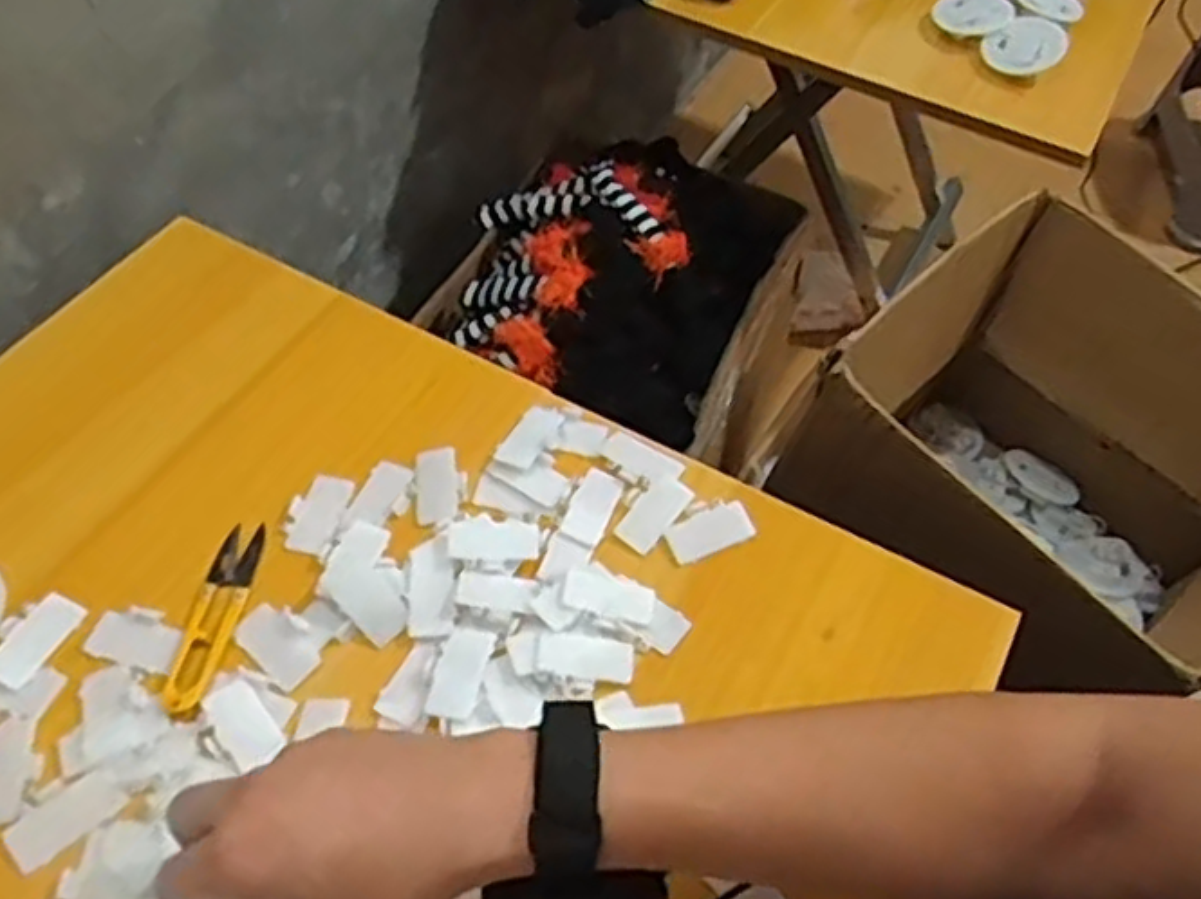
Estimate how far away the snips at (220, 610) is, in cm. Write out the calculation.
Opposite edges: (262, 523), (179, 719)
Physical size ≈ 10.8 cm
Size in pixels = √((262 − 179)² + (719 − 523)²) = 213 px
Focal length ≈ 1060 px
Distance = focal length × physical size / size in pixels = 1060 × 10.8 / 213 = 53.7 cm
